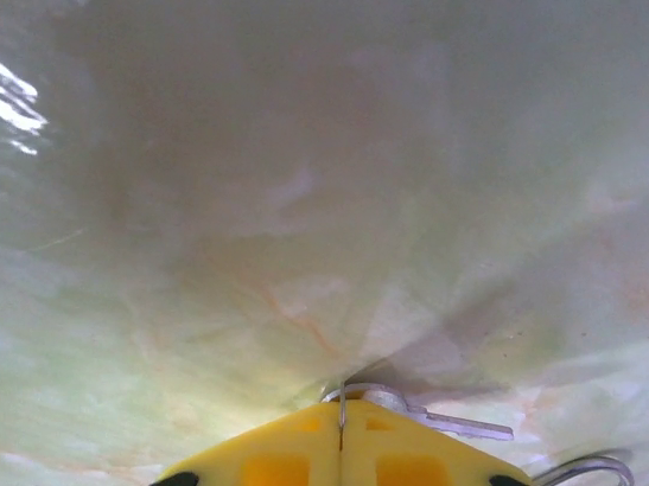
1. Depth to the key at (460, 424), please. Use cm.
The key at (460, 424) appears at a camera distance of 10.7 cm.
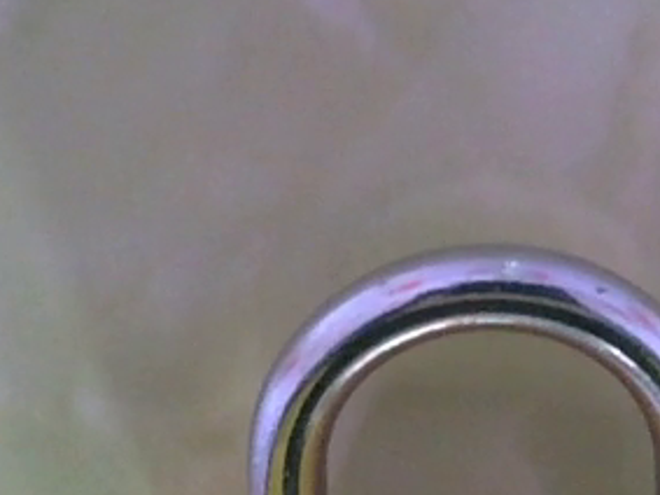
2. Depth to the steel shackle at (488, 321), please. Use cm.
The steel shackle at (488, 321) appears at a camera distance of 6.6 cm.
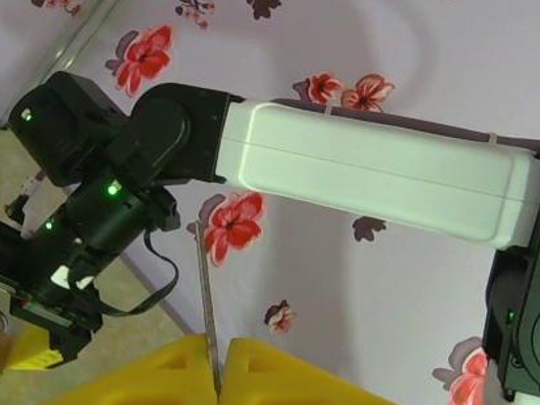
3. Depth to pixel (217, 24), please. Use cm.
Pixel (217, 24) appears at a camera distance of 70.9 cm.
